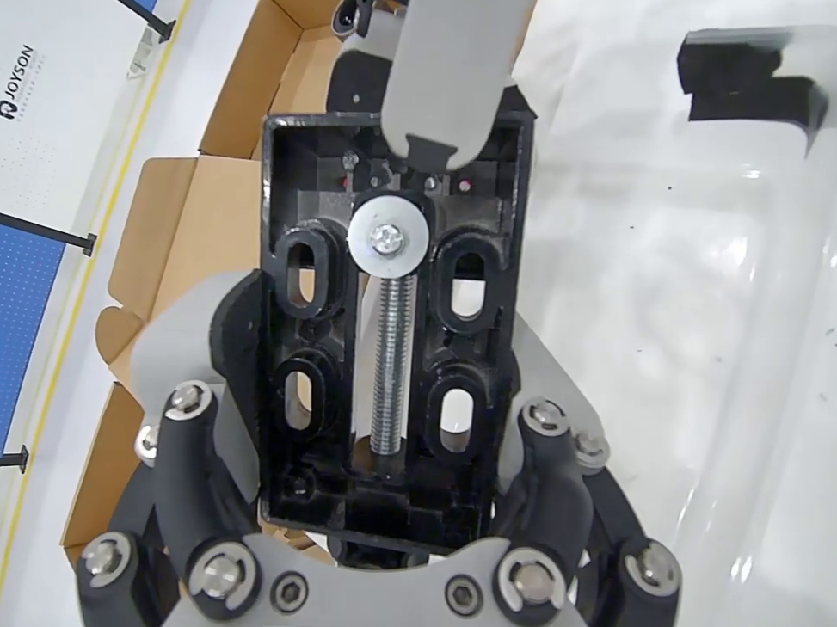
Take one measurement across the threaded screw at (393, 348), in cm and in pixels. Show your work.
True size: about 4.5 cm
Edges: (386, 456), (399, 278)
Size in the image = sqrt((399 - 386)^2 + (456 - 278)^2) = 178 px
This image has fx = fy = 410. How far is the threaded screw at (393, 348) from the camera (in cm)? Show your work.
Distance = focal length * true size / size in the image = 410 * 4.5 / 178 = 10.4 cm
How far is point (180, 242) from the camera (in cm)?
46.4
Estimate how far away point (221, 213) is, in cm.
42.3
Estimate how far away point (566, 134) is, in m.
0.292
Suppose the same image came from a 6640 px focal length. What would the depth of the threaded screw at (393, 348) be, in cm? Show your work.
Distance = focal length * true size / size in the image = 6640 * 4.5 / 178 = 167.9 cm
